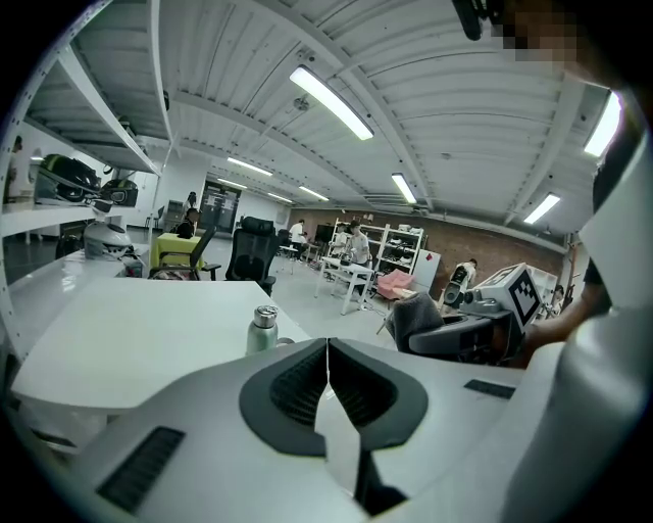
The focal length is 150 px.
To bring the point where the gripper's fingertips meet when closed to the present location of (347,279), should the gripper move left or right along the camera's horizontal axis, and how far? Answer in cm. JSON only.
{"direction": "right", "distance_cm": 34.7}

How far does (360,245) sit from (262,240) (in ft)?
5.561

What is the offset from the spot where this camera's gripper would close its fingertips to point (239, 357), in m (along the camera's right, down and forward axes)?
(-0.222, 0.181, 0.210)

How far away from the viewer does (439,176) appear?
7.772ft

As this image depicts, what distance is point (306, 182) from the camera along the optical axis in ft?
16.213

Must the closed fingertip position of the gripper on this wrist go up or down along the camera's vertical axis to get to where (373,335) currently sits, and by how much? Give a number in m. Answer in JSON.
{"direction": "down", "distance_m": 0.960}

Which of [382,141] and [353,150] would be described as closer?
[382,141]

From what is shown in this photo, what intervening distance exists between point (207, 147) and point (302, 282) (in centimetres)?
442.5

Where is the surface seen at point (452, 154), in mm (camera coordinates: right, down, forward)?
(1975, -1684, 1701)

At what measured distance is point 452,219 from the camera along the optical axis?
10.543 feet

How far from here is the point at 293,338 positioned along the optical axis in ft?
1.496

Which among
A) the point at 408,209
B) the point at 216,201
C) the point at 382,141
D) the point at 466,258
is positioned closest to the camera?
the point at 382,141

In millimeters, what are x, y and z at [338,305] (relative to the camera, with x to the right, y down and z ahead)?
(231, 781, 2731)

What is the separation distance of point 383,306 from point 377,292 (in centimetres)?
73.5

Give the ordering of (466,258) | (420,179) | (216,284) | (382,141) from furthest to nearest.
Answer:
(466,258)
(420,179)
(382,141)
(216,284)

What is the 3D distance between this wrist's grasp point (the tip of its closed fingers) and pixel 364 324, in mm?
2405

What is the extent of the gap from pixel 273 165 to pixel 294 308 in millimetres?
4175

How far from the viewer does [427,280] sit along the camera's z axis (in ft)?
11.003

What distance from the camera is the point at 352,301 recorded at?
3.095 meters

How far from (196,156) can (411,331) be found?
6.645 metres

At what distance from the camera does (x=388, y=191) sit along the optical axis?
3.912 metres

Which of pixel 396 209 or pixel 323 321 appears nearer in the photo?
pixel 323 321

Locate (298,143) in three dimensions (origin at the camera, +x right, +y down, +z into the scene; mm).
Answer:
(-550, -2434, 2668)

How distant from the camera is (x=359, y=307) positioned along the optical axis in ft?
9.254

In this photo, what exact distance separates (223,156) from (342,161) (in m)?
3.231

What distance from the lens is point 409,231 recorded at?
376.1cm

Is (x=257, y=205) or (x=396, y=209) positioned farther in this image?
(x=257, y=205)
